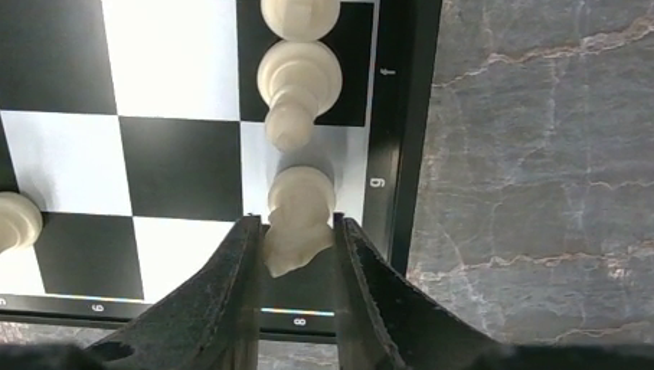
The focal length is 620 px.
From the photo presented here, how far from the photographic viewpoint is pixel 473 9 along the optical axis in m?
0.156

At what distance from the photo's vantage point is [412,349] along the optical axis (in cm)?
7.4

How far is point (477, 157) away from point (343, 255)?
7.7 cm

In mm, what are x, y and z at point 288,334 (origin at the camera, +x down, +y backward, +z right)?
(46, -195, -12)

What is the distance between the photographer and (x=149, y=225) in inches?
6.87

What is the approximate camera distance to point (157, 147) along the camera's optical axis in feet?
0.528

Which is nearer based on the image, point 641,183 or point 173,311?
point 173,311

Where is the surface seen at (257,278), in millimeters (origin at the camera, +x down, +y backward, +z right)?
(17, -117, -13)

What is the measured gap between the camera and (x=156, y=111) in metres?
0.155

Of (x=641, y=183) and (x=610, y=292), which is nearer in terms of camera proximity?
(x=641, y=183)

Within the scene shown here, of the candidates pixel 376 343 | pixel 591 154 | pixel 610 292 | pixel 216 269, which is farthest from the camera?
pixel 610 292

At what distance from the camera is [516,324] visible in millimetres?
212

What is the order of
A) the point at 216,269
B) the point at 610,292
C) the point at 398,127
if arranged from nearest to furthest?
the point at 216,269 → the point at 398,127 → the point at 610,292

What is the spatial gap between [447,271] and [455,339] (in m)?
0.124

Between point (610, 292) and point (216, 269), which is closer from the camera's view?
point (216, 269)

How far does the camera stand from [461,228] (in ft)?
0.629

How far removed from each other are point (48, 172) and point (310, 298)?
0.272ft

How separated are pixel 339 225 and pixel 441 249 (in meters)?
0.068

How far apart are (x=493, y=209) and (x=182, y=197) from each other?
9.1 cm

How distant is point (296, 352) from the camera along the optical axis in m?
0.222

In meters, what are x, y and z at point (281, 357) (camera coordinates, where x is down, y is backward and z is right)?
(0.062, -0.224, -0.016)

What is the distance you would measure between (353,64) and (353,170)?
2.9 centimetres

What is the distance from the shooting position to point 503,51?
16.1cm
